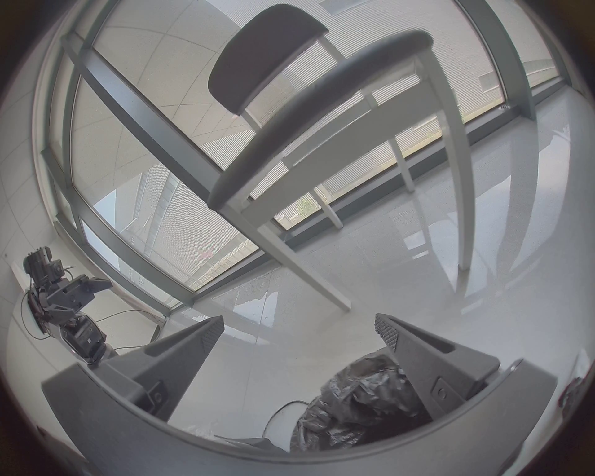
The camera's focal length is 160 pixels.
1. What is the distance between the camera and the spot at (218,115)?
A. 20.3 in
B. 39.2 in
A
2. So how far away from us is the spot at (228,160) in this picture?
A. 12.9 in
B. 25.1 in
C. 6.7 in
B
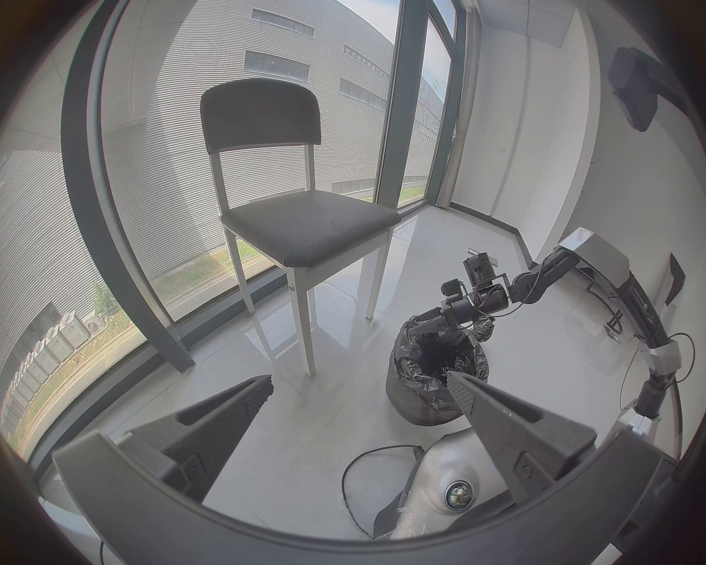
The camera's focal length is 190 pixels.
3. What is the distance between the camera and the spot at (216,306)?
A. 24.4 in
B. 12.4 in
A
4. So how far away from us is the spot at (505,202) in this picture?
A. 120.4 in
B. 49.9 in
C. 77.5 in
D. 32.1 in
C
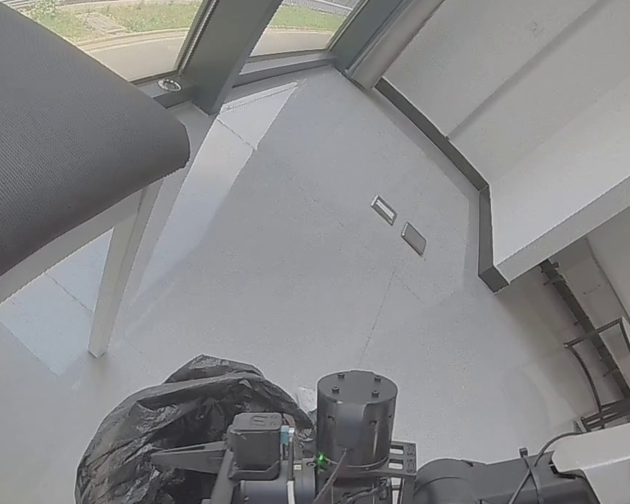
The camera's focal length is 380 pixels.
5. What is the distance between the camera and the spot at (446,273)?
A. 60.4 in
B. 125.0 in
A
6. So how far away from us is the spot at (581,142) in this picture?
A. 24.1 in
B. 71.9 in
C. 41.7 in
B
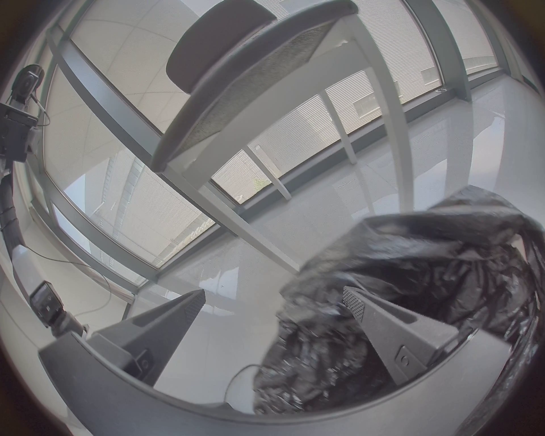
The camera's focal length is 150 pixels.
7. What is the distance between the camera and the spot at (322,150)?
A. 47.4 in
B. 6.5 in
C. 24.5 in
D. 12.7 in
C
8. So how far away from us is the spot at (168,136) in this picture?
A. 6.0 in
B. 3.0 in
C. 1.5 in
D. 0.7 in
A
